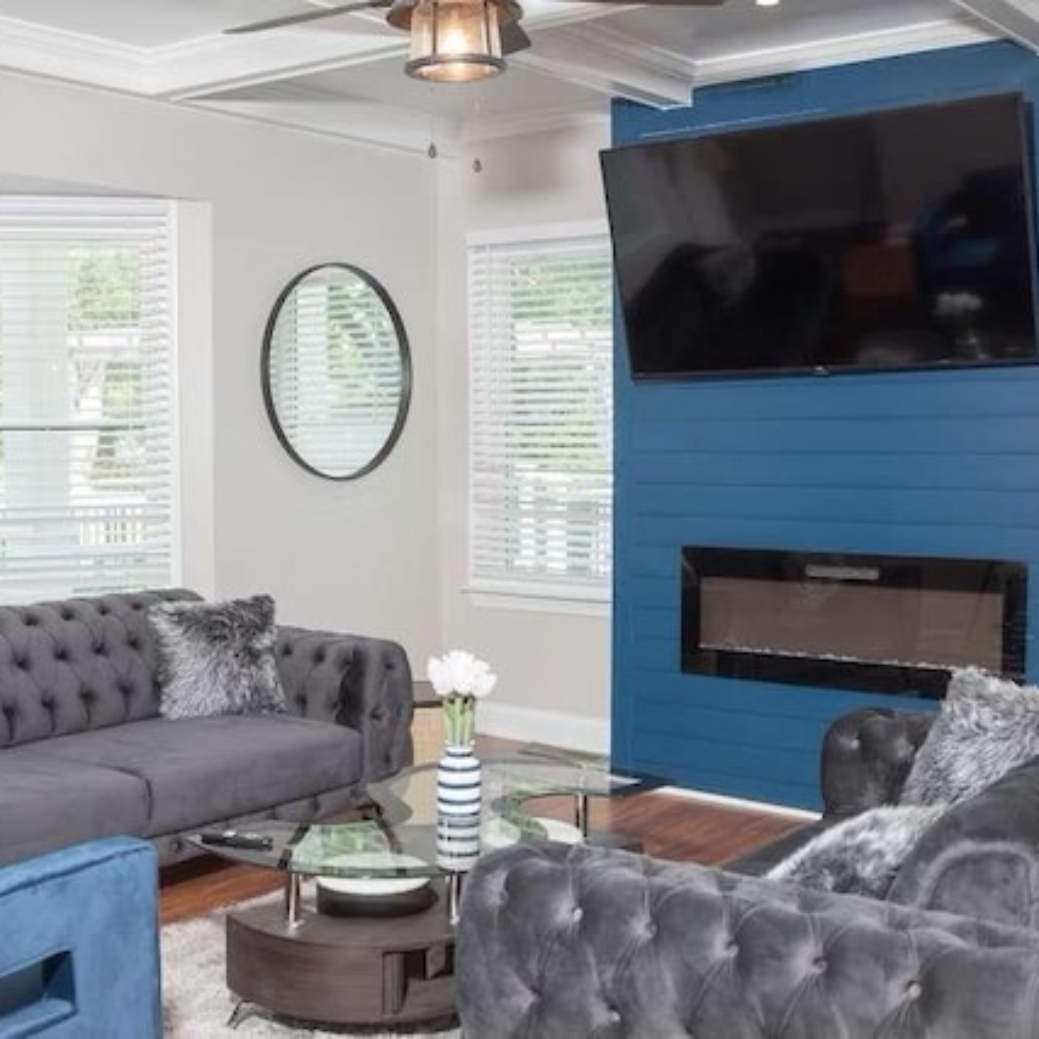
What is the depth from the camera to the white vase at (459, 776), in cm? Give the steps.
Edges: (459, 744), (459, 818)
Physical size across the line of sight ≈ 17.7 cm
Apparent size = 818 − 744 = 74 px
Focal length ≈ 1550 px
Depth = focal length × physical size / apparent size = 1550 × 17.7 / 74 = 370.7 cm
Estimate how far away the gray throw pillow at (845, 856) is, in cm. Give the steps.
Edges: (765, 878), (945, 806)
Physical size across the line of sight ≈ 31.3 cm
Apparent size = √((945 − 765)² + (878 − 806)²) = 194 px
Depth = focal length × physical size / apparent size = 1550 × 31.3 / 194 = 250.1 cm
